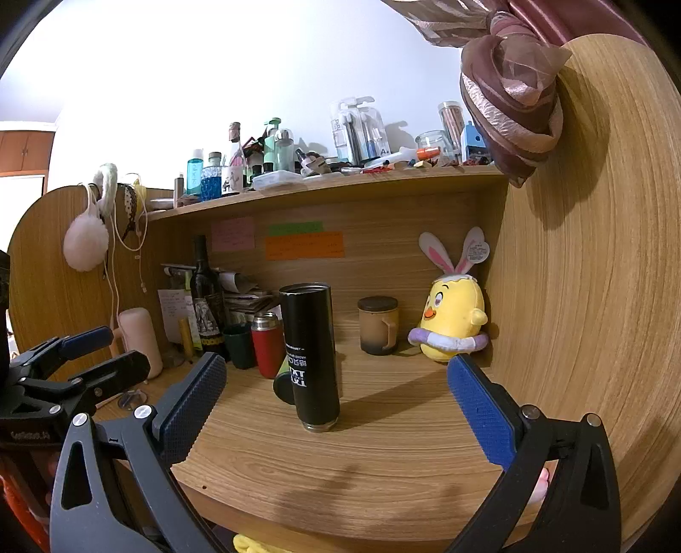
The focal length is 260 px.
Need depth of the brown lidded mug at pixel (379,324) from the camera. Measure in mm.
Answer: 538
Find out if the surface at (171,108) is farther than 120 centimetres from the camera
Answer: nope
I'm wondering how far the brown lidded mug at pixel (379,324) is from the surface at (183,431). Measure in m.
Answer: 0.493
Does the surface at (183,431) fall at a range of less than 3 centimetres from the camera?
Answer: nope
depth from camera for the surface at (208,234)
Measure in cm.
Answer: 69.9
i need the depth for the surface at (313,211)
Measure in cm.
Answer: 62.0
